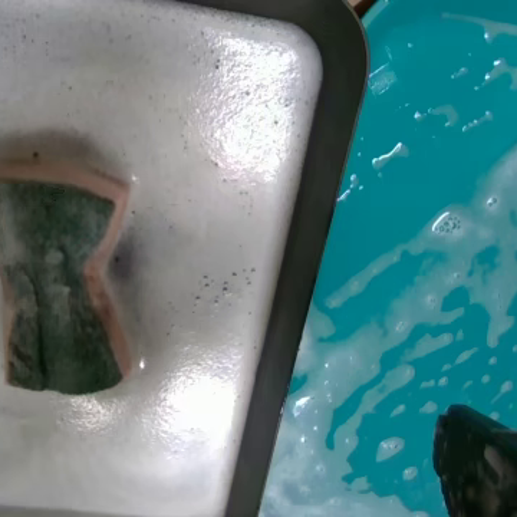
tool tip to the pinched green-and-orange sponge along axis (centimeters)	8.4
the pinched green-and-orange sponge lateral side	left
